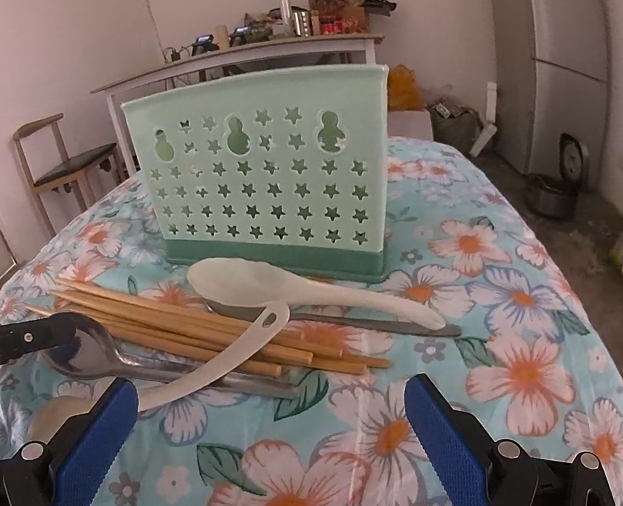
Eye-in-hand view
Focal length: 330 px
The 3D distance between pixel (131,300) and pixel (108,154) comes to 153 centimetres.
In this image, the depth of pixel (298,335) is roughly 18 centimetres.
Pixel (513,407) is at a depth of 13 centimetres.
In camera coordinates, pixel (108,154) has a depth of 136 centimetres.
